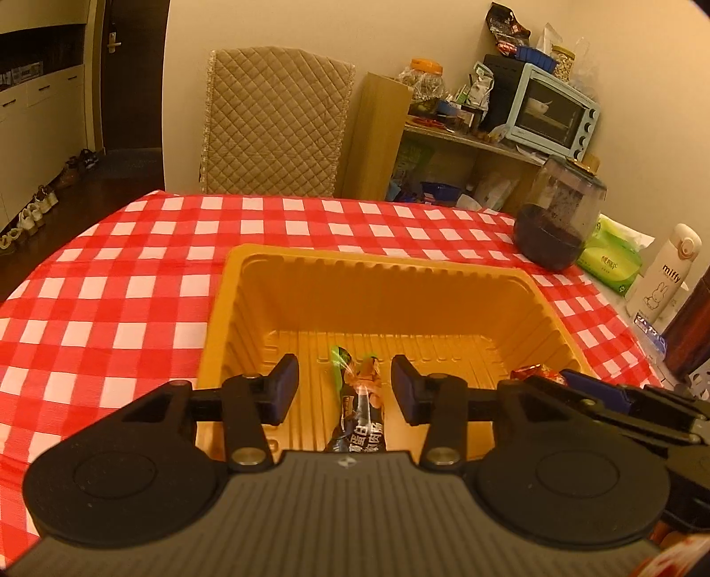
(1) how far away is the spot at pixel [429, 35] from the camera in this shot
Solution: 95.6 cm
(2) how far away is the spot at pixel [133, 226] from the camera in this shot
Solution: 33.9 cm
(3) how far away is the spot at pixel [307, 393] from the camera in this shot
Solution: 23.0 cm
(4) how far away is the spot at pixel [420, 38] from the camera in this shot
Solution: 96.2 cm
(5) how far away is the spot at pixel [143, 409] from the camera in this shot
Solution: 7.4 cm
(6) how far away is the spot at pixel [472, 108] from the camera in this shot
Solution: 91.7 cm
